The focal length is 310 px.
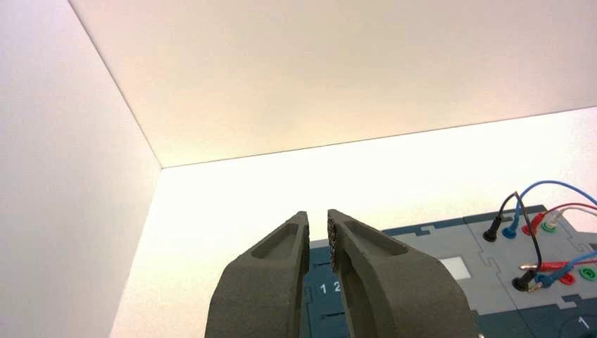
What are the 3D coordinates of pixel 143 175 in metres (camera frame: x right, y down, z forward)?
(-0.269, 0.008, 0.531)

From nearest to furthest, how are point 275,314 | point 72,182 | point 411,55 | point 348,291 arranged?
point 275,314 → point 348,291 → point 72,182 → point 411,55

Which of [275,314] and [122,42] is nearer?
[275,314]

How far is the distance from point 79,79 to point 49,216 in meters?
0.18

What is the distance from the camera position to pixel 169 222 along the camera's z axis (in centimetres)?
50.6

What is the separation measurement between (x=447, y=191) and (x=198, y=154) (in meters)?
0.45

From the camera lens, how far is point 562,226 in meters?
0.34

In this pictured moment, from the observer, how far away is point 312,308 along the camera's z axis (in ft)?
1.01

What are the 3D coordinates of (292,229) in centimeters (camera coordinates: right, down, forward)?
(-0.2, 2.1, 11.1)

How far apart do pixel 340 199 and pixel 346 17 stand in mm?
276

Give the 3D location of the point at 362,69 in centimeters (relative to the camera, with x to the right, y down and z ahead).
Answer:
(10.6, -16.6, 49.6)

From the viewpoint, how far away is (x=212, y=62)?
46.8 cm

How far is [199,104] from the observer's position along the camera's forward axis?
1.685 feet

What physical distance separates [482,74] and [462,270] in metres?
0.37

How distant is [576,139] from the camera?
53.9 centimetres

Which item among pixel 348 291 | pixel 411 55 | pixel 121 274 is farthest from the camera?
pixel 411 55

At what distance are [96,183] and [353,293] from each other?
421mm

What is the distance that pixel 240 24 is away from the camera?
43.5 centimetres

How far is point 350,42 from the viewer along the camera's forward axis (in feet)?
1.52

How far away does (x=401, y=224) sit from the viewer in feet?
1.51

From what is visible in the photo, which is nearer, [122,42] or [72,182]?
[72,182]

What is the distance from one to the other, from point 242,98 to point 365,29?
22.1cm

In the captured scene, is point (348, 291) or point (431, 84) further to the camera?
point (431, 84)
